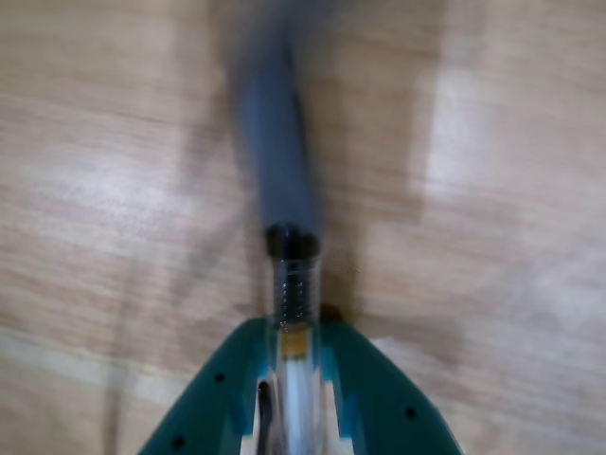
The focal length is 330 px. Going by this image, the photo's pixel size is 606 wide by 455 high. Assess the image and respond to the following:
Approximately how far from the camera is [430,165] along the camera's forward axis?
4.17 inches

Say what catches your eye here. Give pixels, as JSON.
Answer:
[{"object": "grey-sleeved pen", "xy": [279, 171]}]

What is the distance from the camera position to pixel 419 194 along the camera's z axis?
0.108m

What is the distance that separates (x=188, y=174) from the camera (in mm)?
121

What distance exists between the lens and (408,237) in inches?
4.42

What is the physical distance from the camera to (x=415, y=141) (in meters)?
0.105
